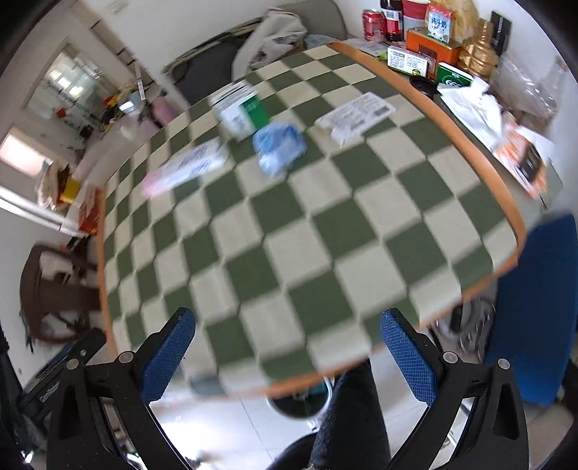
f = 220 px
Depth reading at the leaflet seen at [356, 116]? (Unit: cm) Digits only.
34.2
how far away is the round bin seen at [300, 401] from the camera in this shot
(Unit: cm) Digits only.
76.2
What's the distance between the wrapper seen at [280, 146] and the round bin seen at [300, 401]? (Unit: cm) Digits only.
91.3
